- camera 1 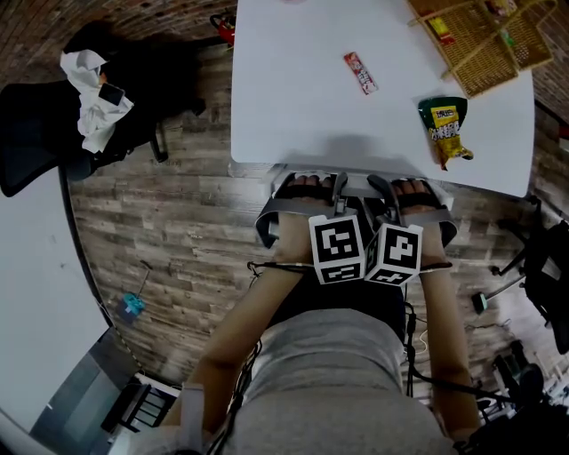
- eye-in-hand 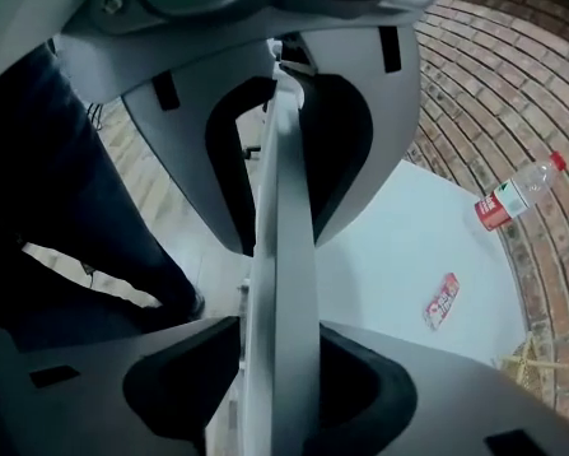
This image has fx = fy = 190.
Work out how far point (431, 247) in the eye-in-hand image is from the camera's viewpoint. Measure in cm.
24.7 cm.
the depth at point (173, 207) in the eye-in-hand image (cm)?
90.4 cm.
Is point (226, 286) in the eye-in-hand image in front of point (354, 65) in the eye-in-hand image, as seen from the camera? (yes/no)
No.
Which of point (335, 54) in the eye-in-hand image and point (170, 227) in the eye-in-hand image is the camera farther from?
Point (170, 227) in the eye-in-hand image.
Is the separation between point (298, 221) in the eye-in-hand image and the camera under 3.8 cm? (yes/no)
No.
